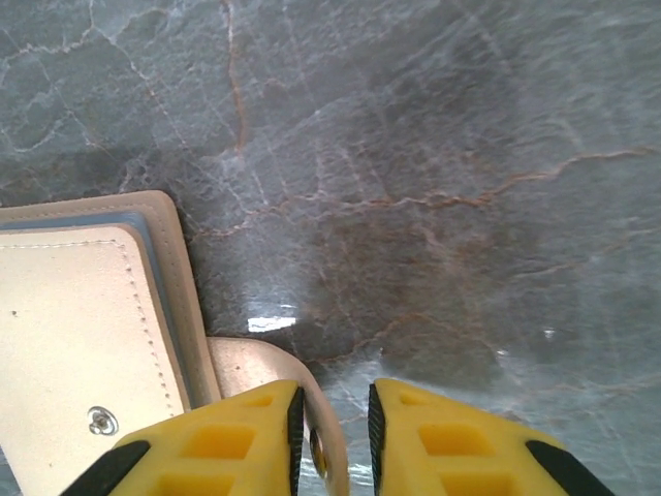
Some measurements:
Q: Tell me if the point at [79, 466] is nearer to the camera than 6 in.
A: Yes.
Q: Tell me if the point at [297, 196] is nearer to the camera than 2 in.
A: No.
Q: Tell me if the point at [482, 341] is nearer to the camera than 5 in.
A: Yes.
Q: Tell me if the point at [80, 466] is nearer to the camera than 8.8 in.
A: Yes.
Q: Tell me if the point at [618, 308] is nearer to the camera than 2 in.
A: No.
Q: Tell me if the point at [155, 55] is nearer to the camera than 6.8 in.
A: Yes.
